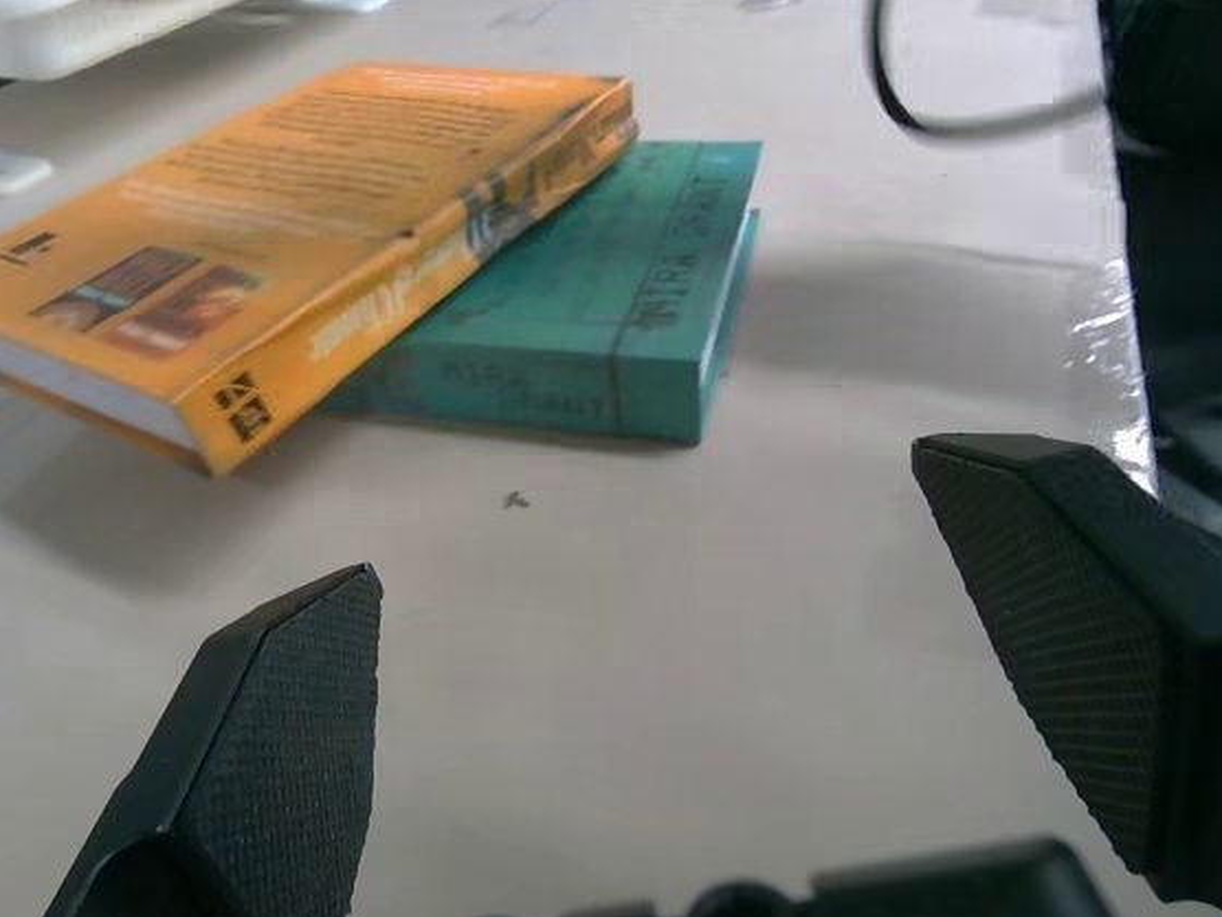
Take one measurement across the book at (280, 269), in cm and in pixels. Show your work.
Actual size: about 24.4 cm
Edge pixels: (29, 395), (629, 95)
Size in the image = sqrt((629 - 29)^2 + (395 - 95)^2) = 671 px
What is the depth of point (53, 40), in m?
0.439
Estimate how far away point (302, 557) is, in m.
0.234
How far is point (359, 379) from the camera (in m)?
0.283
